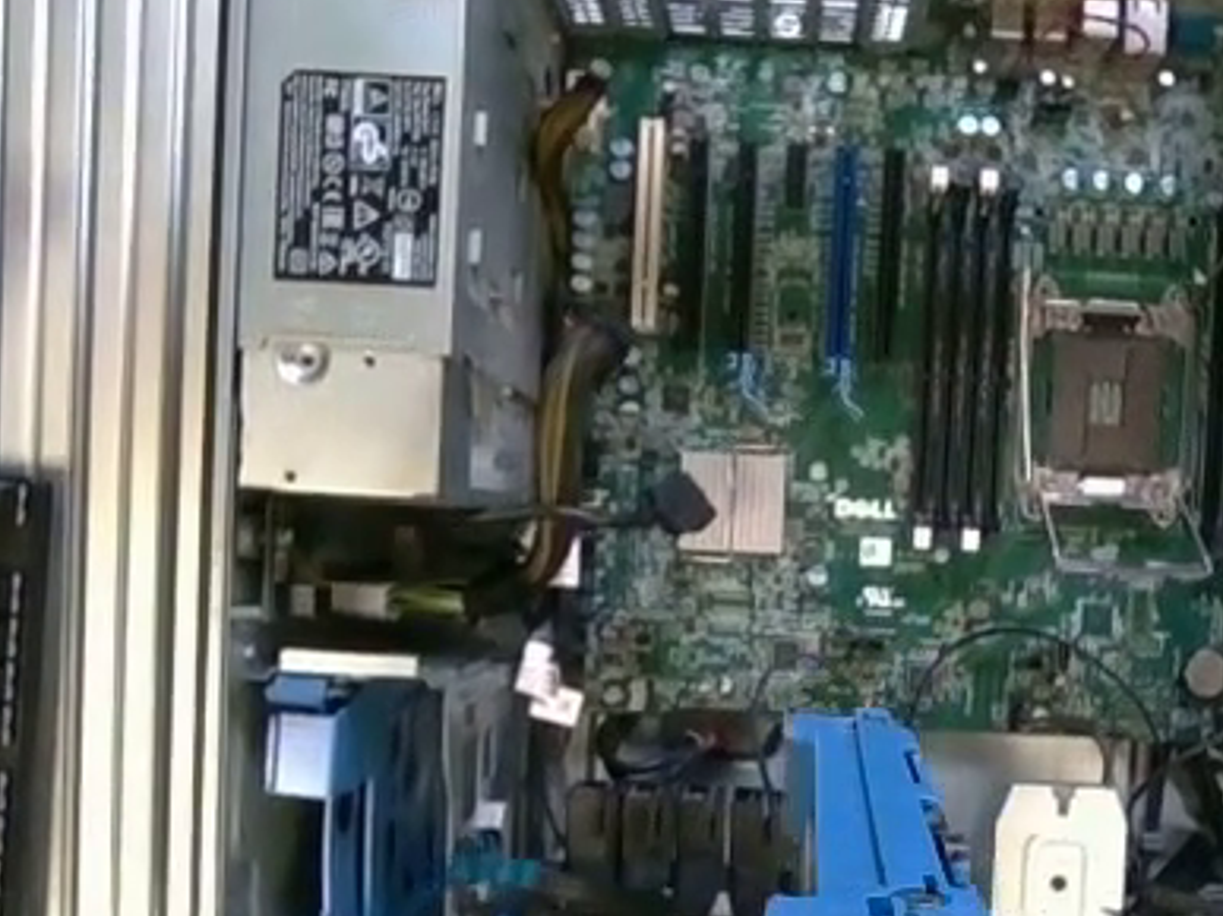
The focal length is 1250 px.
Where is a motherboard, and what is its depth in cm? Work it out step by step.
Position in the image: (971, 361)
Edges: (926, 723), (954, 51)
Size in pixels = sqrt((954 - 926)**2 + (723 - 51)**2) = 673 px
True size ~ 28.8 cm
Distance = focal length * true size / size in pixels = 1250 * 28.8 / 673 = 53.5 cm
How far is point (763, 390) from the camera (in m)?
0.533
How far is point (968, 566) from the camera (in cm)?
53.8
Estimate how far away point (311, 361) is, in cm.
38.4
